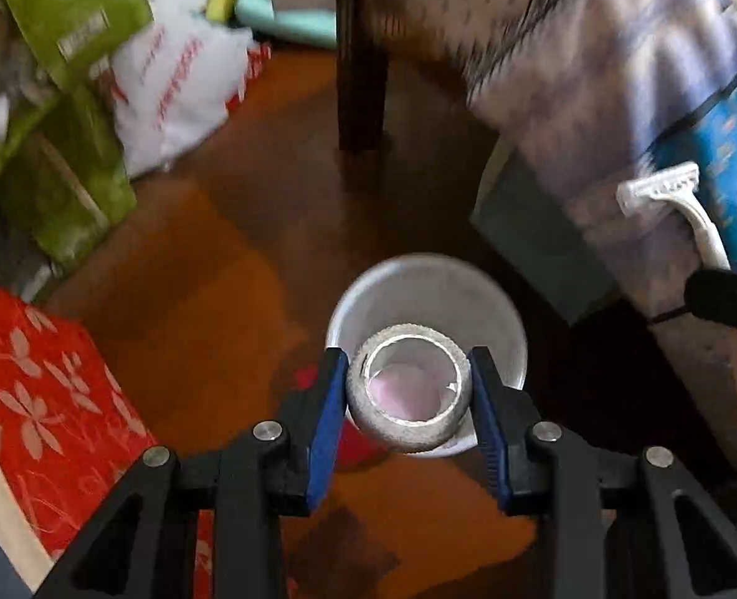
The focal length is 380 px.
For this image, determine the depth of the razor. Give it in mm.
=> about 91 mm
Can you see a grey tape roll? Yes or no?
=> yes
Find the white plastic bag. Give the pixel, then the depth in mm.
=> 182,91, 520 mm
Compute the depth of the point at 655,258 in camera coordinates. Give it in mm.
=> about 207 mm
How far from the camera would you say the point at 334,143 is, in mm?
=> about 624 mm
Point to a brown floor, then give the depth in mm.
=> 233,248, 561 mm
